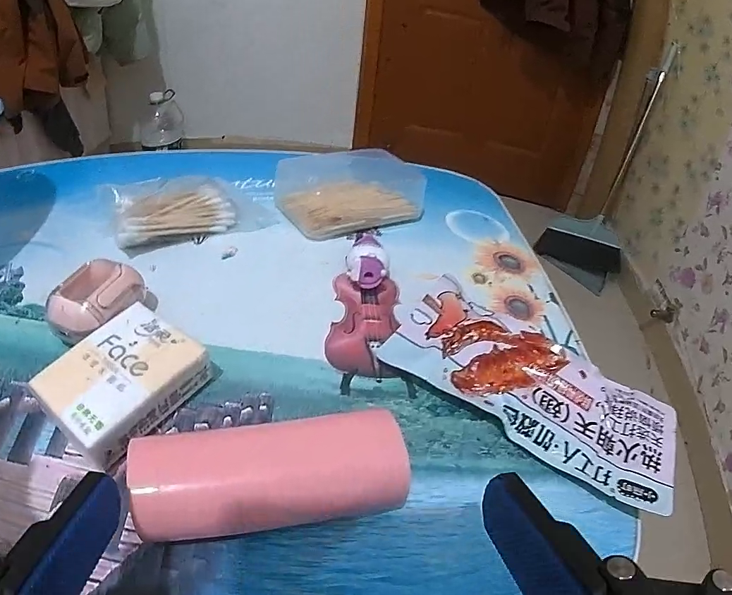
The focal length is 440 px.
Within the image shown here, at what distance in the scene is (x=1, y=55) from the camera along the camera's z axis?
2.141 feet

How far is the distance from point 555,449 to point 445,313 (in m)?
0.085

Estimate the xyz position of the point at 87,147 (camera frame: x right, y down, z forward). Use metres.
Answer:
(-1.022, -0.611, 1.325)

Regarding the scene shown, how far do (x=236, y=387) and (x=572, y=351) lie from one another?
7.13 inches

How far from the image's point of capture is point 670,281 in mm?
1091

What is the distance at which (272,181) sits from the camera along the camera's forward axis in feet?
1.073

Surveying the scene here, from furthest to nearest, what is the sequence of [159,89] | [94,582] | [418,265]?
[159,89], [418,265], [94,582]

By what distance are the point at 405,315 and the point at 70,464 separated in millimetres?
173

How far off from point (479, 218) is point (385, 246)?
9.8 cm

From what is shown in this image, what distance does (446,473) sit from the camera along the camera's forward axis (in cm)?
15.7

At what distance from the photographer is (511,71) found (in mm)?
1333

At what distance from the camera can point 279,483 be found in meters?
0.116

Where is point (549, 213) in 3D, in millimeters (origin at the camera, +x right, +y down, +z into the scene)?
(753, -353, 1639)

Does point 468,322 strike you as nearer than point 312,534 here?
No

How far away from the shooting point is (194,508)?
105mm

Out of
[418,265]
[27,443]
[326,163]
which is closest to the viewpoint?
[27,443]

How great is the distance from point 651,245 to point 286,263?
139.6 cm

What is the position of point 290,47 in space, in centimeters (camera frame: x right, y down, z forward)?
(-22.8, -89.0, 132.9)

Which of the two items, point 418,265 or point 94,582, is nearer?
point 94,582

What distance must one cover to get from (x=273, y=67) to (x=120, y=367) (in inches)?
59.76

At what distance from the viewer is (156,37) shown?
1.251 metres

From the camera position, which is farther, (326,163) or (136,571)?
(326,163)

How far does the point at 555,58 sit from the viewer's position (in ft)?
4.183
